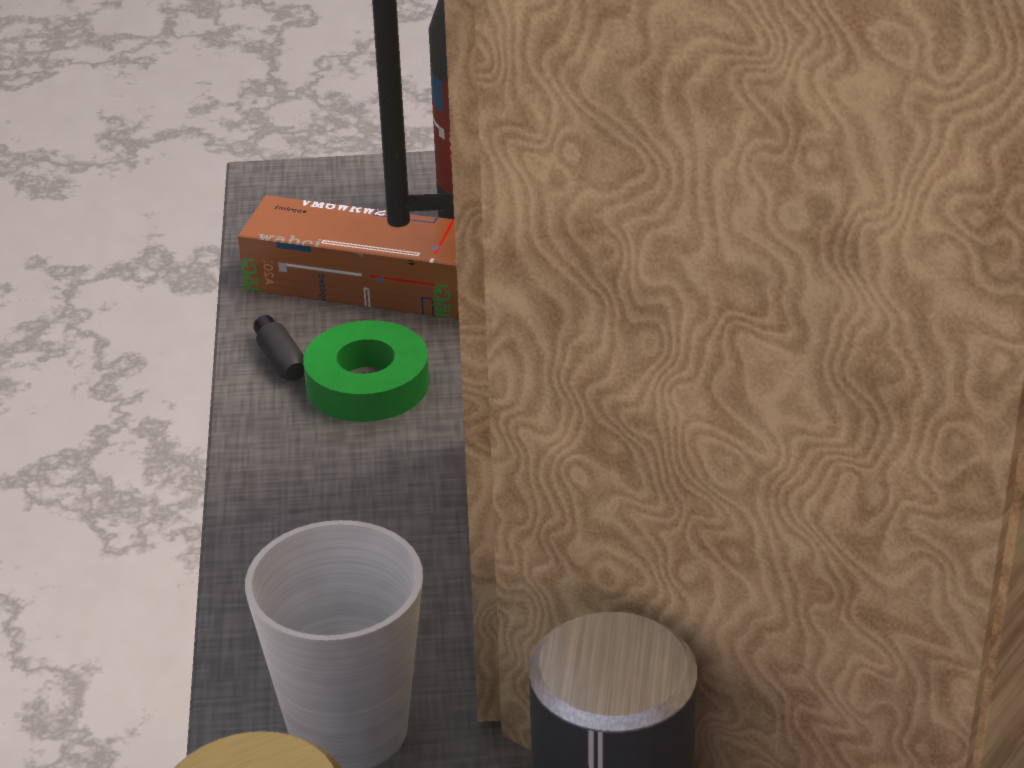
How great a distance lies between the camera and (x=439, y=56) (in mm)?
1231

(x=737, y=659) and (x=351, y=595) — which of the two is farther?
(x=351, y=595)

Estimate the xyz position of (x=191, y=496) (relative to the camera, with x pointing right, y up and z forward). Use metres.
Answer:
(-0.357, -0.125, 2.419)

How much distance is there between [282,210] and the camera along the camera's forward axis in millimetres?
1276

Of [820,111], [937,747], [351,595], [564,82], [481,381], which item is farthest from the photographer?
[351,595]

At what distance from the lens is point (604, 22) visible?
73.4 cm

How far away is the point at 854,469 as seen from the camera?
769 mm

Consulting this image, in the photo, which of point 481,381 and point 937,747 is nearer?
point 937,747

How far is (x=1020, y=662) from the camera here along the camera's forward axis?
2.661 ft

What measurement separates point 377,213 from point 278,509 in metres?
0.228

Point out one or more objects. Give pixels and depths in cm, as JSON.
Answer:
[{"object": "cup", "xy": [342, 671], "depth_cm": 92.3}]

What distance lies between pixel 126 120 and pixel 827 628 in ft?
7.906

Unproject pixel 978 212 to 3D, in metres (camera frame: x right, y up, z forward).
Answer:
(0.146, 0.054, 0.680)

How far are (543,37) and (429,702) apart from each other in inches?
14.60

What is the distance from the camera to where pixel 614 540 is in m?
0.870

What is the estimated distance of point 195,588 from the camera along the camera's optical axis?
7.537 feet

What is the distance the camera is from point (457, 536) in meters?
1.099

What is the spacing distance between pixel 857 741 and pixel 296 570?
10.61 inches
